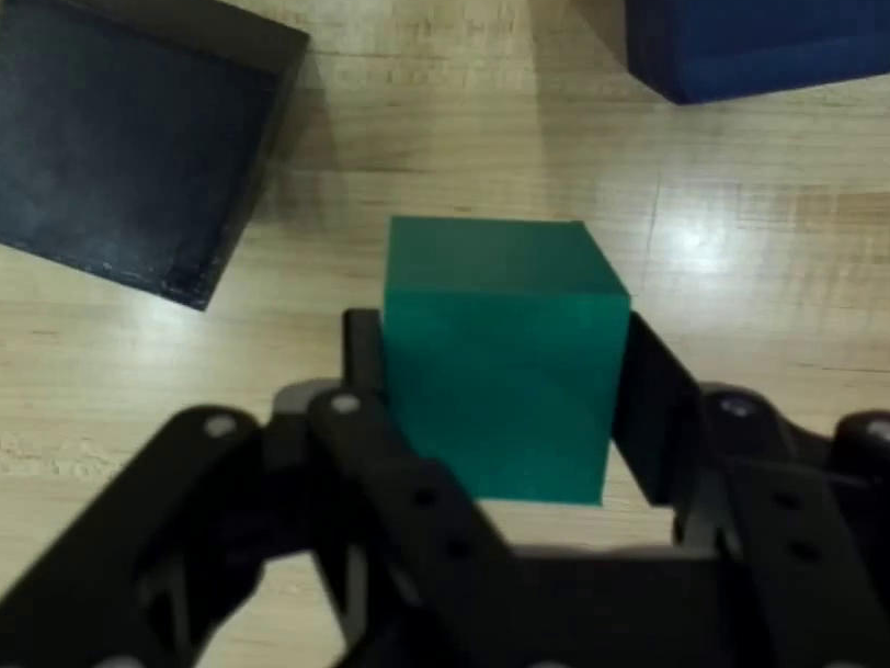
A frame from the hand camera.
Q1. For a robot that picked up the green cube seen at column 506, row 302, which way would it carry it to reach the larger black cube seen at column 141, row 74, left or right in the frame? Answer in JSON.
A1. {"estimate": "left"}

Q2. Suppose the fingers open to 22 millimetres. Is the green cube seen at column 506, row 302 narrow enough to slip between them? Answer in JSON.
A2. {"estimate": false}

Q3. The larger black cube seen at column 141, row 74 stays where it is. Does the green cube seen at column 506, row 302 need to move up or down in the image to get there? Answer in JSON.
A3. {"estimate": "up"}

